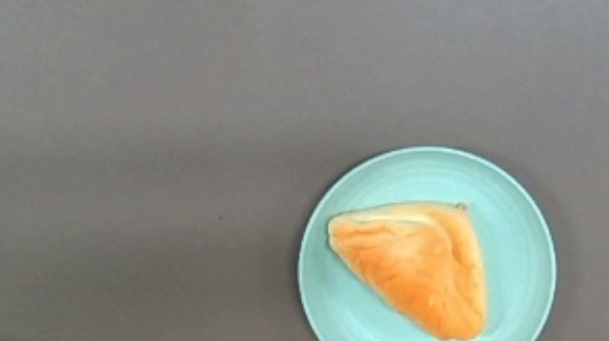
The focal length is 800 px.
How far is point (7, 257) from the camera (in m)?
0.643
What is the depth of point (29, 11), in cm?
62.5
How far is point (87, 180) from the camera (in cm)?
63.8
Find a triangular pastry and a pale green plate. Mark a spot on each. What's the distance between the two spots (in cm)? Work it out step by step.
Triangular pastry: pixel (413, 267), depth ≈ 61.1 cm
Pale green plate: pixel (517, 304), depth ≈ 64.1 cm
Offset in the image plane ≈ 9.0 cm
Depth offset = 64.1 - 61.1 = 3.0 cm
Total distance = √(offset in the image plane² + depth offset²) = √(9.0² + 3.0²) = 9.5 cm
